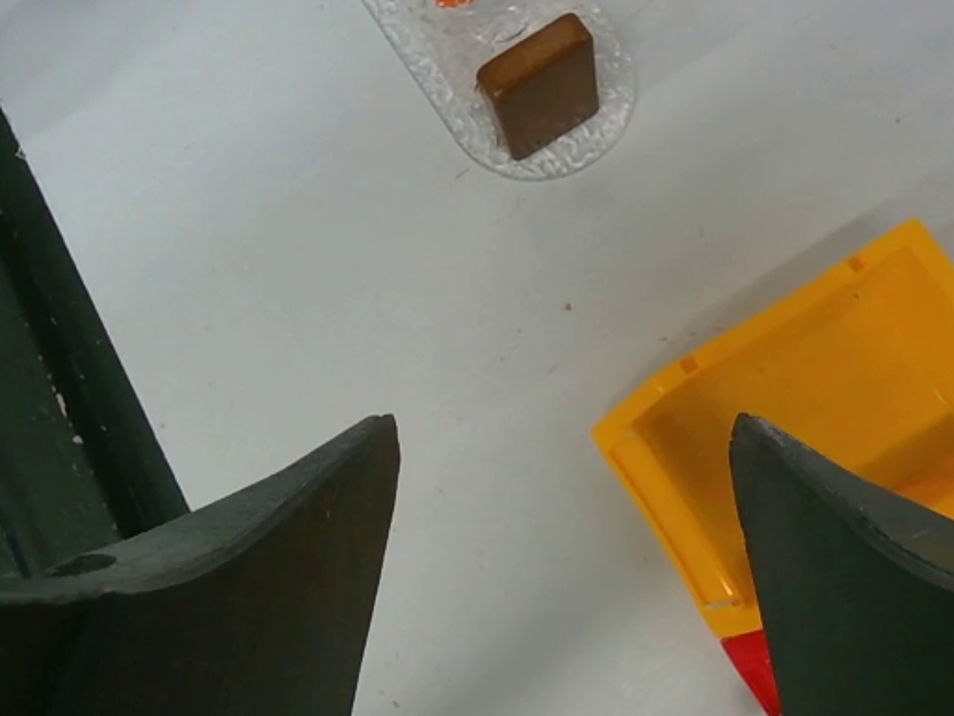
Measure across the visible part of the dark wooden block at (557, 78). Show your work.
Physical span ≈ 5.8 cm
Edges: (497, 116), (593, 56)
Span in pixels = sqrt((593 - 497)^2 + (116 - 56)^2) = 113 px
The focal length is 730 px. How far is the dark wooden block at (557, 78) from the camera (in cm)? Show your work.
Depth = focal length * physical span / span in pixels = 730 * 5.8 / 113 = 37.5 cm
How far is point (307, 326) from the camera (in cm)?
42.9
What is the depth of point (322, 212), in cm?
43.9
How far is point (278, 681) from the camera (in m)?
0.088
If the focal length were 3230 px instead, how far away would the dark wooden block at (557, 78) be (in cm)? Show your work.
Depth = focal length * physical span / span in pixels = 3230 * 5.8 / 113 = 165.8 cm
